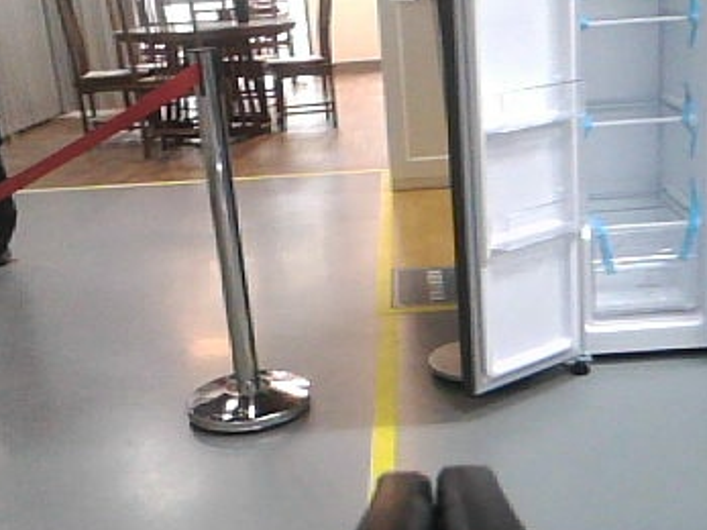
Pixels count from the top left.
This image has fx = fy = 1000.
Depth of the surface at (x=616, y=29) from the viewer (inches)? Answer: 107.2
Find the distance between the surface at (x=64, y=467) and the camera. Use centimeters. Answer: 226.0
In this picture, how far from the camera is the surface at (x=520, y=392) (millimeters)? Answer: 2393
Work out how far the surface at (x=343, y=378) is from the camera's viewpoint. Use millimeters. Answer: 2596
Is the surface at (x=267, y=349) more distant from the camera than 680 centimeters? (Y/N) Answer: N.
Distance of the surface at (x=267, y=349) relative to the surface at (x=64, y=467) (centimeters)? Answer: 75.1
